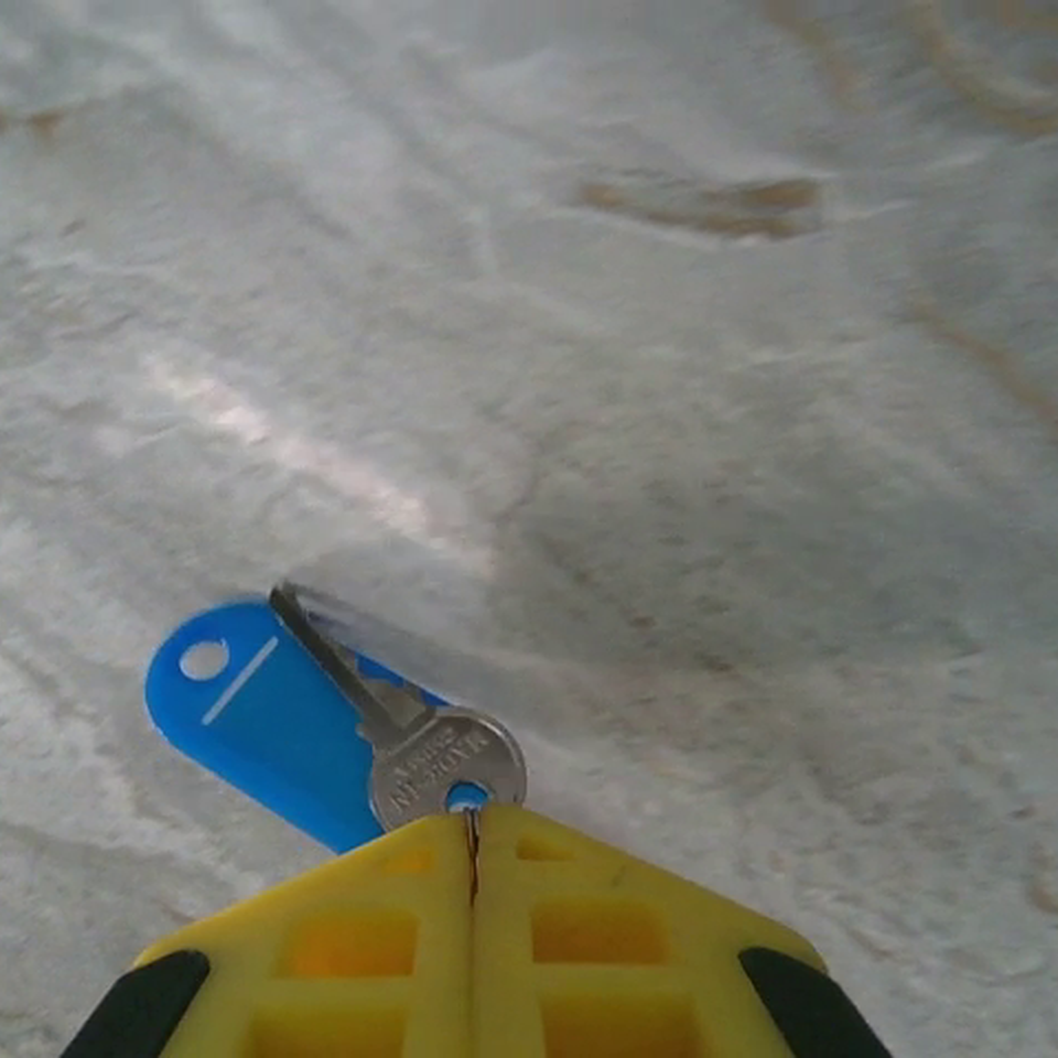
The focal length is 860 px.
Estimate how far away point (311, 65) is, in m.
0.091
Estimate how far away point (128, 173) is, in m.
0.101
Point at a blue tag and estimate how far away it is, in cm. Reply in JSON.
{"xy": [243, 699], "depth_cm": 10.6}
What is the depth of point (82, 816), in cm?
14.1
